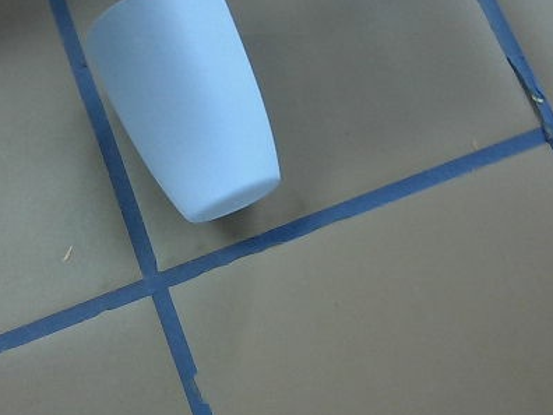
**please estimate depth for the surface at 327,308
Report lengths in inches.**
About 13.8 inches

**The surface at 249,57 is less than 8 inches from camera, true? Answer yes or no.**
No

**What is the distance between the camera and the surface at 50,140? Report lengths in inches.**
About 15.0 inches

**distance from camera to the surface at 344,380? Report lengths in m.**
About 0.343 metres

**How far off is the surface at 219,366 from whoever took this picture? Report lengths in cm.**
About 34.9 centimetres

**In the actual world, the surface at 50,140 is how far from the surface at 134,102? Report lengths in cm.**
About 9.0 centimetres

